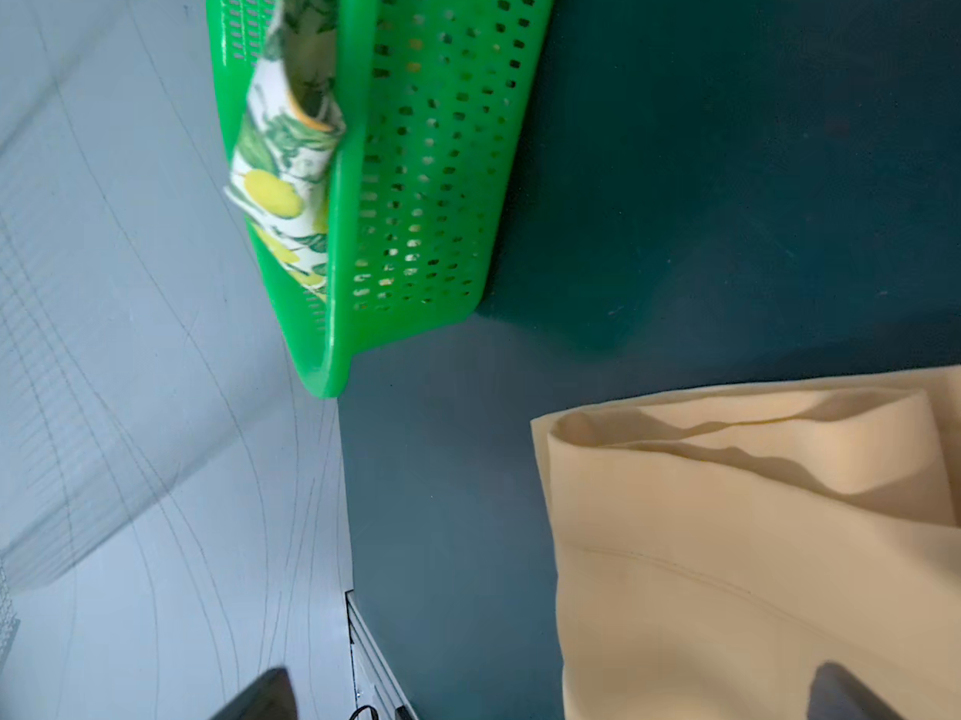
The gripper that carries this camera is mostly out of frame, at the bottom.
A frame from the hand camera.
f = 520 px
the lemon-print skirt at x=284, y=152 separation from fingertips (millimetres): 166
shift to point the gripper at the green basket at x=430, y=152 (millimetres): 46 to the left, then 77 up
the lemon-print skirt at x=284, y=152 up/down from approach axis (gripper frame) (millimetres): 80 up
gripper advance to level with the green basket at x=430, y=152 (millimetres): 180
